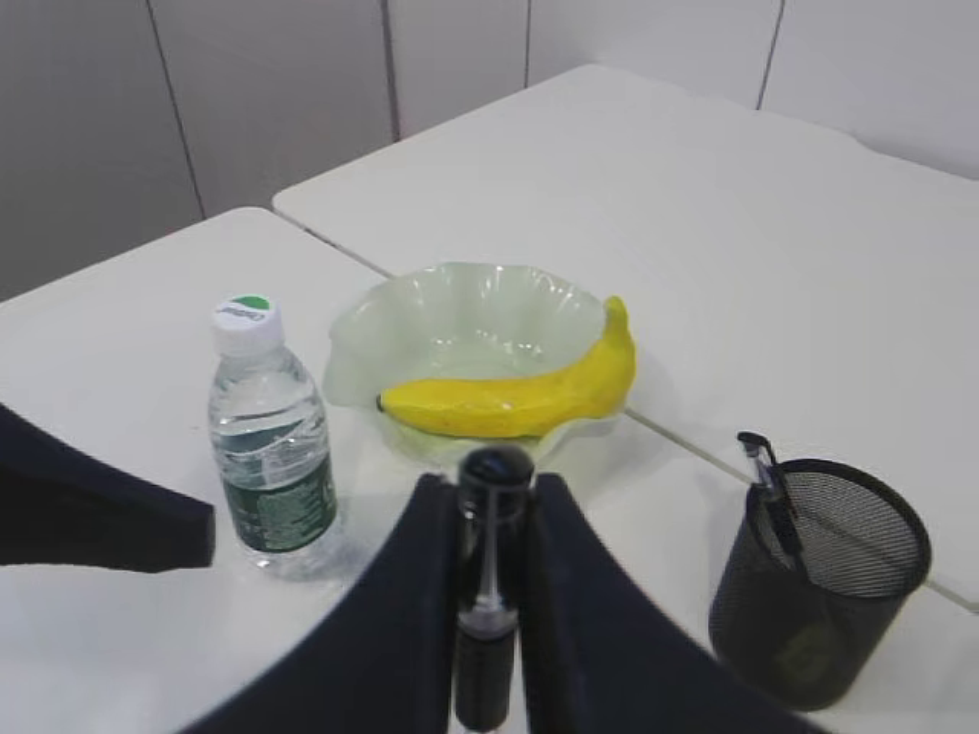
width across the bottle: 58mm.
